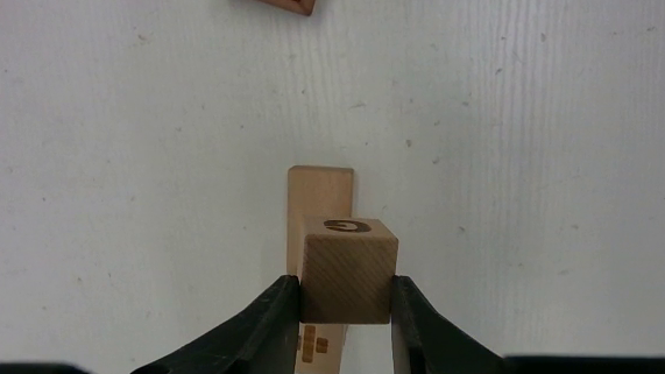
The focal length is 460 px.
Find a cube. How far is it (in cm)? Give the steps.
Position in the image: (349, 253)
Endpoints: (298, 269), (394, 272)
Apparent size = sqrt((394 - 298)^2 + (272 - 269)^2) = 96 px
Physical size ≈ 3.0 cm
Depth = focal length * physical size / apparent size = 460 * 3.0 / 96 = 14.4 cm
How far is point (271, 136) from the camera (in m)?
0.221
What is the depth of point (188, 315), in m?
0.244
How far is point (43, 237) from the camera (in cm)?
23.5
